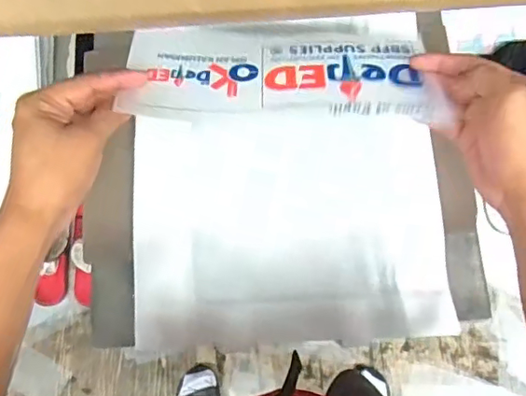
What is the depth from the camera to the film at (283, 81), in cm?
45.1
